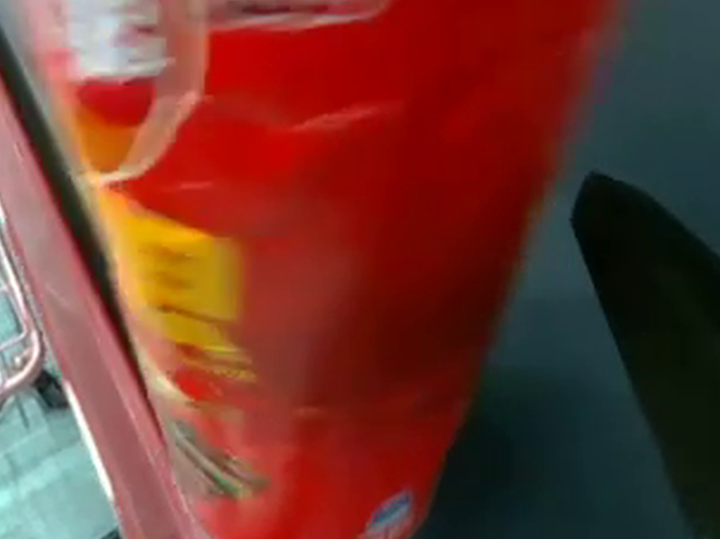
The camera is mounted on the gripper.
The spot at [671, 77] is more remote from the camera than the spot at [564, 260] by 5.1 cm.
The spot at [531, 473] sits 20.7 cm from the camera.
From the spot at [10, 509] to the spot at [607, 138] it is 109.0 cm.
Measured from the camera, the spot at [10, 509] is 110.3 cm away.
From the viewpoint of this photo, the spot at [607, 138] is 27.7 cm away.
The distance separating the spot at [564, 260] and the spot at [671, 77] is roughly 9.5 cm.
